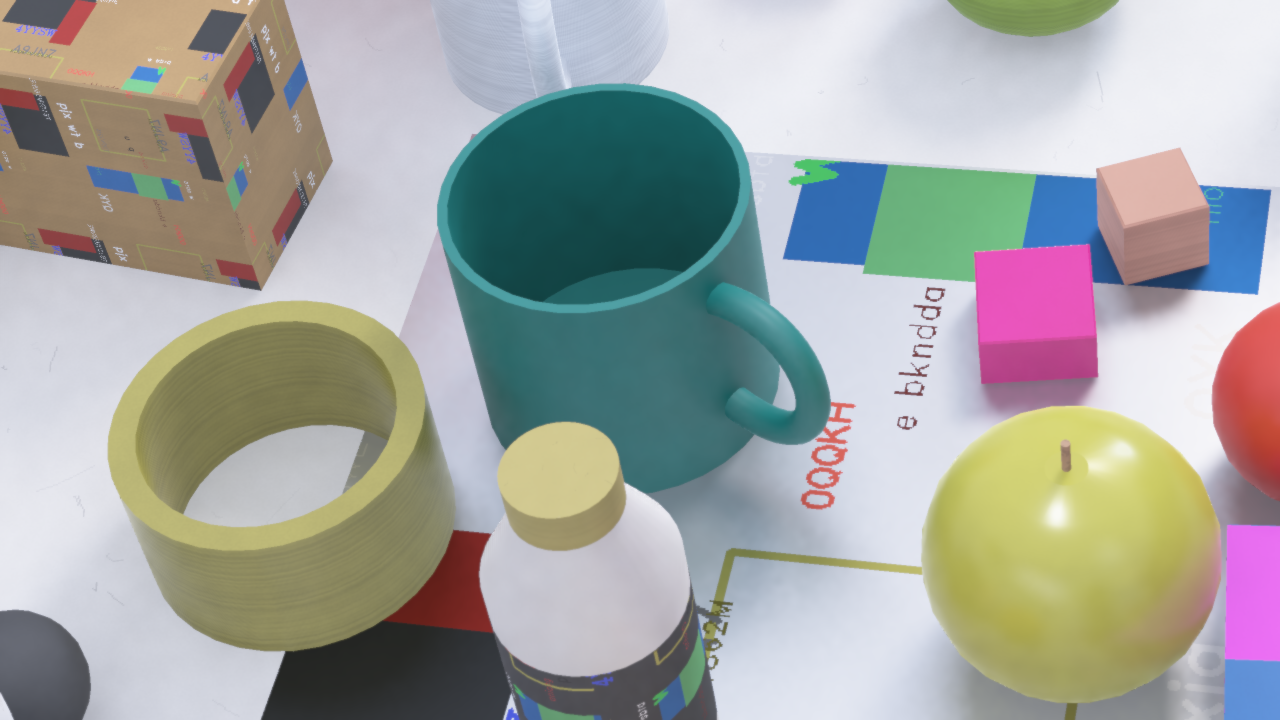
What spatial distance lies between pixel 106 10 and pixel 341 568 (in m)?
0.20

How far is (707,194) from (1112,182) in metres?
0.12

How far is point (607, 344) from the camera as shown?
2.719 feet

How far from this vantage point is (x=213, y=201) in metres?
0.93

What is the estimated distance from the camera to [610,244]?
92.4cm

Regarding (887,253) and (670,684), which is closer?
(670,684)

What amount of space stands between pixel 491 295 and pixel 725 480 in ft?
0.32

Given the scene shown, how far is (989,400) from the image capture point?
2.901ft

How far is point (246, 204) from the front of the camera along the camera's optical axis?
0.93 metres

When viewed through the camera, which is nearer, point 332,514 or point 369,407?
point 332,514

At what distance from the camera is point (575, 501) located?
0.72 meters

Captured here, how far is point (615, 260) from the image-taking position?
930mm

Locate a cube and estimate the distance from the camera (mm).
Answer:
(1153, 216), 887 mm

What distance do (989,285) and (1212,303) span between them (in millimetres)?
69

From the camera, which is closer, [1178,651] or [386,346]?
[1178,651]

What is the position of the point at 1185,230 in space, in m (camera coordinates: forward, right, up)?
(0.893, 0.163, 0.039)

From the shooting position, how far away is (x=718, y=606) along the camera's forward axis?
84.9 cm

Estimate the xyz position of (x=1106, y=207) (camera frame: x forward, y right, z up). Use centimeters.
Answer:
(90.4, 14.1, 4.6)
